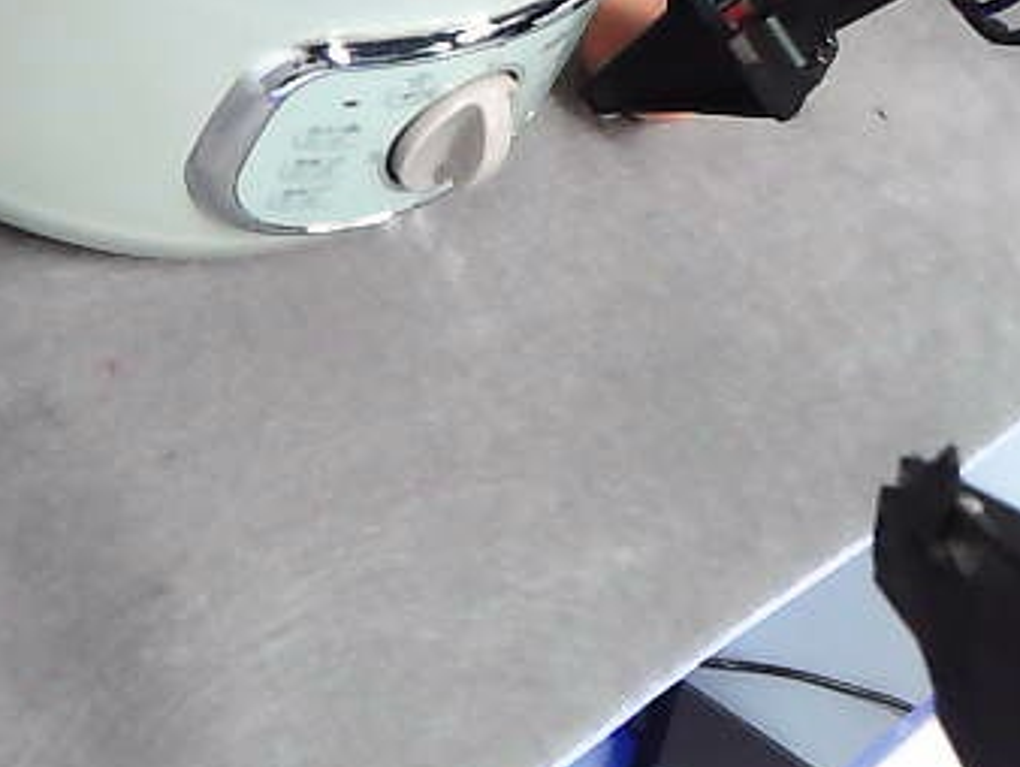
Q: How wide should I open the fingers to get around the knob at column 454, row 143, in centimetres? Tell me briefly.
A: The estimated width of the knob at column 454, row 143 is 3.4 centimetres.
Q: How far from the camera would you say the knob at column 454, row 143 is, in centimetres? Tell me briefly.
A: The camera is separated from the knob at column 454, row 143 by 34.0 centimetres.
